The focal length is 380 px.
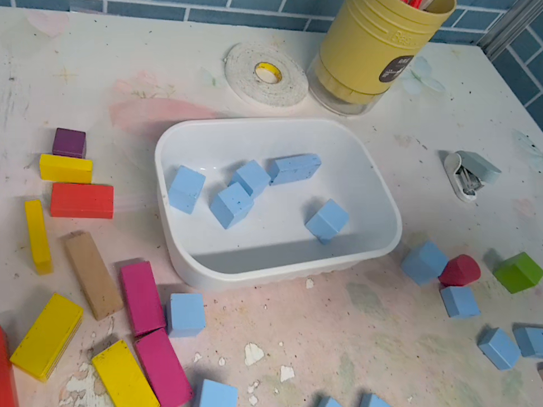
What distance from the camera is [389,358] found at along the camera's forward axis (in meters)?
0.409

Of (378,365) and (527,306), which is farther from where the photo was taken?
(527,306)

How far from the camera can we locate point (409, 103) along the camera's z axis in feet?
2.143

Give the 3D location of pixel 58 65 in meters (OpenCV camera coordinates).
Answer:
(-0.259, -0.158, 0.416)

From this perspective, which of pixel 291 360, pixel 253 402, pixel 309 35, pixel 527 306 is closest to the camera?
pixel 253 402

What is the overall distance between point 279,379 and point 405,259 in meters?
0.209

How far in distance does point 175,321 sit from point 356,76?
37.1 centimetres

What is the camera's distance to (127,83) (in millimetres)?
444

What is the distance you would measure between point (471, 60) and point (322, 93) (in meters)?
0.402

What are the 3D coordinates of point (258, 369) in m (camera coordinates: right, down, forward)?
(-0.015, 0.143, 0.345)

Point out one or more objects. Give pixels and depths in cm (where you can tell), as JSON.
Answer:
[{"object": "green block", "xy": [517, 272], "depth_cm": 51.0}, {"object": "white tub", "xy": [280, 269]}]

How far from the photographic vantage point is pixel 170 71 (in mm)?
481

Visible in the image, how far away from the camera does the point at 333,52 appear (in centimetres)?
51.3

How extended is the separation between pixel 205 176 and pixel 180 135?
0.047 m

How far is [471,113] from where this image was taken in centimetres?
70.7

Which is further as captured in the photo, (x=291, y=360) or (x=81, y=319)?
(x=291, y=360)

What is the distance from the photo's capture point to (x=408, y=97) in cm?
65.9

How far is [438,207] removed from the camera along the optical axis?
555 millimetres
